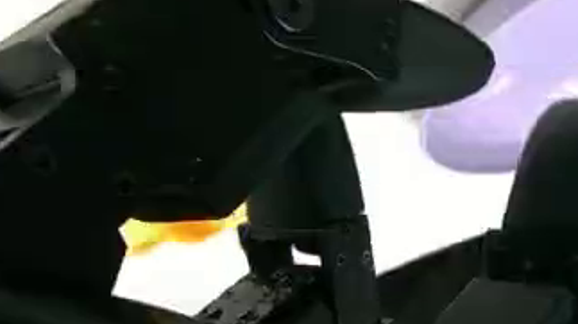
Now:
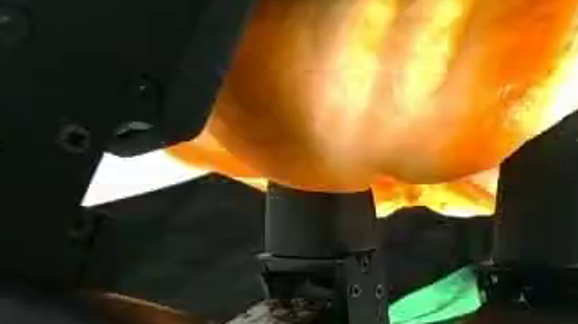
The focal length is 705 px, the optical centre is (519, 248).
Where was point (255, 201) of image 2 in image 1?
hidden
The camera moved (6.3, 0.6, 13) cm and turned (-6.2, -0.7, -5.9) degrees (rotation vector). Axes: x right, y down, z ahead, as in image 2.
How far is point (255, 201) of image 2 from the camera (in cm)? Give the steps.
In image 1: hidden, so can't triangulate
Estimated depth ≈ 73.3 cm
